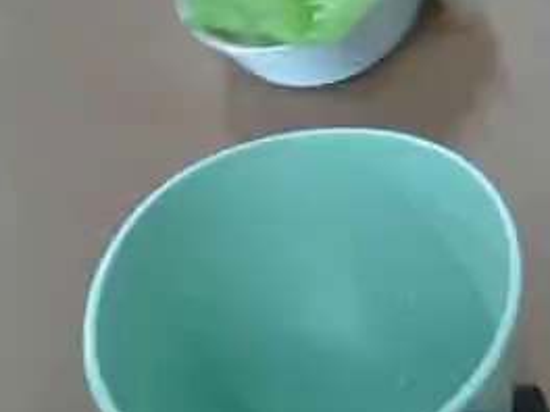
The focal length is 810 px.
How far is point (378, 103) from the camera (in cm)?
36.6
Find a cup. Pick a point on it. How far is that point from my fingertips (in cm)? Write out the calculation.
Where the fingertips would meet: pixel (341, 410), depth ≈ 15.6 cm
Cup: pixel (296, 338), depth ≈ 16.7 cm
Ahead = object depth − fingertip depth = 16.7 − 15.6 = 1.1 cm
Right of the fingertips ≈ -1.0 cm
Down from the fingertips ≈ -1.1 cm
Distance = √(ahead² + right² + down²) = √(1.1² + (-1.0)² + (-1.1)²) = 1.8 cm
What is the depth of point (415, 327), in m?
0.163
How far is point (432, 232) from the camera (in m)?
0.146
